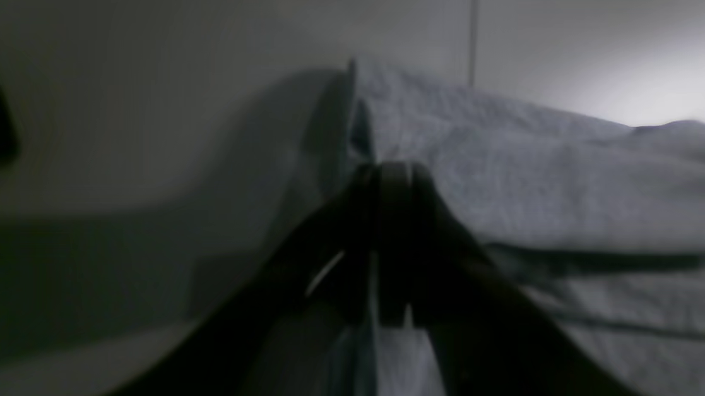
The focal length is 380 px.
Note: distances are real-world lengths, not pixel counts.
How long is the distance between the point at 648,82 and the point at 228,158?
0.27 meters

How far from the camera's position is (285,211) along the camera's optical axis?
177mm

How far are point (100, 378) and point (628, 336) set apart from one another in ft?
0.86

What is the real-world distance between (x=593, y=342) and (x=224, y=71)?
235 mm

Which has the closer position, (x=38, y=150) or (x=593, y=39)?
(x=38, y=150)

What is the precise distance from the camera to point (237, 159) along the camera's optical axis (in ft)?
0.57

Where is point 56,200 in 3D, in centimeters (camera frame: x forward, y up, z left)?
(15.8, -0.1, 11.3)

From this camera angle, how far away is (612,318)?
203mm

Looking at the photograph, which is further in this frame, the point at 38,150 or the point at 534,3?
the point at 534,3

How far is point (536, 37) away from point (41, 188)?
0.25m

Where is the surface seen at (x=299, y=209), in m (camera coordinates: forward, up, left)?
(0.179, -0.005, 0.024)

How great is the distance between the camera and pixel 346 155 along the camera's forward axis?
0.18 meters

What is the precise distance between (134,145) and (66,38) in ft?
0.16

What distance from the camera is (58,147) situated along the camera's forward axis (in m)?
0.16

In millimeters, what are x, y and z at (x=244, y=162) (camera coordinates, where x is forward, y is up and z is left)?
(175, 16, 47)

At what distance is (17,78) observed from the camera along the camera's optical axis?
0.521 ft

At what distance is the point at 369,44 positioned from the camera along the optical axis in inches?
7.66

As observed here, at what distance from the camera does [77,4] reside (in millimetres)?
167

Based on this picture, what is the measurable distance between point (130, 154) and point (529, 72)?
20.6 cm

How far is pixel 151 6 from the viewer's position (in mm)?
173
